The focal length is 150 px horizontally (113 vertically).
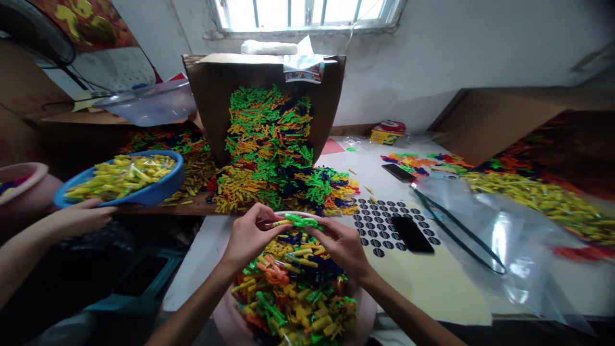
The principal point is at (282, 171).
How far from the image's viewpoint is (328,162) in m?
0.90

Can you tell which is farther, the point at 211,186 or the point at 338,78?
the point at 211,186

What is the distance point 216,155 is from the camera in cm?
73.9

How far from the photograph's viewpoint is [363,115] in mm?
1036

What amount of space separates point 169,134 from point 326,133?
88.7 centimetres

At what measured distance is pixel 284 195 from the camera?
614 mm

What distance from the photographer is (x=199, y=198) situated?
66.6cm

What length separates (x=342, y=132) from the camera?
3.832 ft

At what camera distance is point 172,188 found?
443 millimetres

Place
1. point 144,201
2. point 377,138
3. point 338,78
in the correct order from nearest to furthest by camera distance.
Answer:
point 144,201 → point 338,78 → point 377,138

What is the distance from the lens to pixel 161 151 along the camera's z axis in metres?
0.49

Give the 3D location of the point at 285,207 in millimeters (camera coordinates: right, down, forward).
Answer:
(12, 191, 607)

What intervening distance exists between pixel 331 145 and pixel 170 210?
3.404ft

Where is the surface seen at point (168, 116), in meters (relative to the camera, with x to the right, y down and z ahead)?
(-0.462, -0.300, 0.616)

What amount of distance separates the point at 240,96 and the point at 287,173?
62.2cm

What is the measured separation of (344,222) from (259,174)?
422 mm

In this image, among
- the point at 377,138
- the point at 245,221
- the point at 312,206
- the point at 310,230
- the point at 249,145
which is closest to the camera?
the point at 245,221

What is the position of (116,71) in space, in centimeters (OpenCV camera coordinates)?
(-89.1, -72.1, 81.6)

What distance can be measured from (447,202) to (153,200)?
1031 millimetres

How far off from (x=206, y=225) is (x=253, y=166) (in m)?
0.38

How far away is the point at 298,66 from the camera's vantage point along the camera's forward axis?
1.616ft

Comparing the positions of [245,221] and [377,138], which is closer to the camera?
[245,221]

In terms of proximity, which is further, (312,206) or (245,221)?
(312,206)
